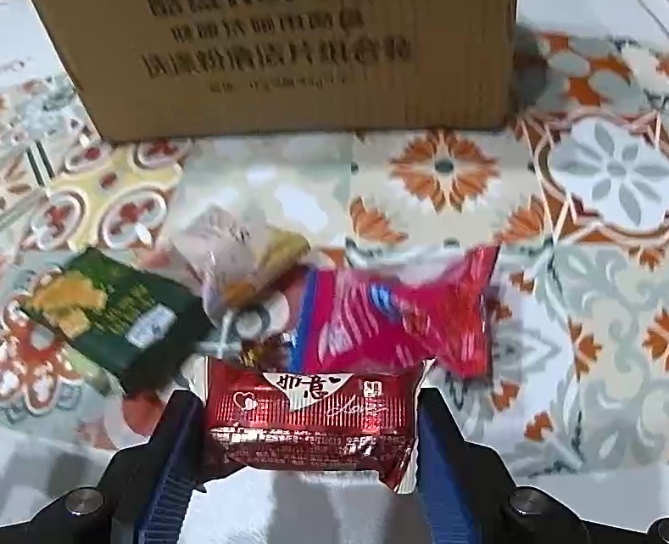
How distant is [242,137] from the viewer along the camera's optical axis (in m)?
0.279

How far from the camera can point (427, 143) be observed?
0.259 m

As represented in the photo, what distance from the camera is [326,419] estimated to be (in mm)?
106

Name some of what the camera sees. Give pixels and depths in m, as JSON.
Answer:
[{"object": "red snack pack", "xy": [310, 423], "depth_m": 0.105}, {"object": "patterned cloth", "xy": [620, 220], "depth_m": 0.217}]

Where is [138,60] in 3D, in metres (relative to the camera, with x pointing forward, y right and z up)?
(0.235, -0.098, 0.107)

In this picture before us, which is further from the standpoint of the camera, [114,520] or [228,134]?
[228,134]

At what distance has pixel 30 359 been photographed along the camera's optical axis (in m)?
0.209

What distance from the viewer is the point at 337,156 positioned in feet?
0.857

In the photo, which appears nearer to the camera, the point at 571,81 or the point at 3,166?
the point at 571,81

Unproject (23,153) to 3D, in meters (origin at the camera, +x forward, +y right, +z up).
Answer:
(0.308, -0.214, 0.081)

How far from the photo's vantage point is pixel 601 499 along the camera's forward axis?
0.493ft

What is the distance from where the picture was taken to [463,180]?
0.242m

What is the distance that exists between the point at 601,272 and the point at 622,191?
54mm

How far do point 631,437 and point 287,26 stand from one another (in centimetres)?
21.9

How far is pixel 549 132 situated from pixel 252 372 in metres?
0.217

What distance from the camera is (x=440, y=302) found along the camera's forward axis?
0.562 feet

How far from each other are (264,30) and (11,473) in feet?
0.735

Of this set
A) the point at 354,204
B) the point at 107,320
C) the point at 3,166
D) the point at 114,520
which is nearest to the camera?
the point at 114,520
